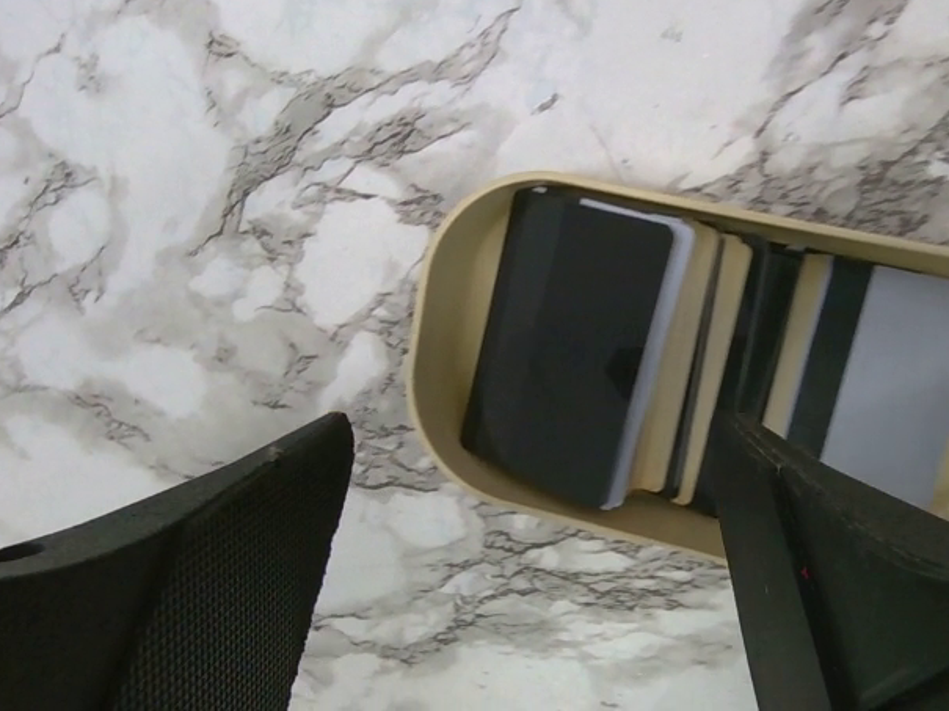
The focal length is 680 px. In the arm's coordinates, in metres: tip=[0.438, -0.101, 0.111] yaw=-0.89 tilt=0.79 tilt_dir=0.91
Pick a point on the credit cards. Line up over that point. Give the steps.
Credit cards: at (582, 358)
Going straight down, the gripper lands at: (574, 387)
Gap right in the picture ≈ 0.003 m
Gap up in the picture ≈ 0.008 m
Picture right, in the arm's axes = (cos(yaw), sin(yaw)) = (cos(-0.89), sin(-0.89)) = (0.629, -0.777)
Picture up, in the arm's axes = (-sin(yaw), cos(yaw)) = (0.777, 0.629)
Move = gap right · picture right + gap up · picture up = 0.003 · (0.629, -0.777) + 0.008 · (0.777, 0.629) = (0.008, 0.003) m
Goal = tip + move = (0.438, -0.101) + (0.008, 0.003) = (0.446, -0.098) m
Length of the move = √(0.008² + 0.003²) = 0.009 m
Lined up already (within 0.02 m)? 0.009 < 0.02, so yes
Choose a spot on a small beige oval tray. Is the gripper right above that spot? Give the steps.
Small beige oval tray: at (433, 350)
Going straight down, the gripper lands at: (574, 387)
Gap right in the picture ≈ -0.046 m
Gap up in the picture ≈ 0.009 m
Picture right, in the arm's axes = (cos(yaw), sin(yaw)) = (cos(-0.89), sin(-0.89)) = (0.629, -0.777)
Picture up, in the arm's axes = (-sin(yaw), cos(yaw)) = (0.777, 0.629)
Move = gap right · picture right + gap up · picture up = -0.046 · (0.629, -0.777) + 0.009 · (0.777, 0.629) = (-0.022, 0.041) m
Goal = tip + move = (0.438, -0.101) + (-0.022, 0.041) = (0.416, -0.060) m
Length of the move = √((-0.022)² + 0.041²) = 0.047 m
Lined up (within 0.02 m)? 0.047 ≥ 0.02, so no
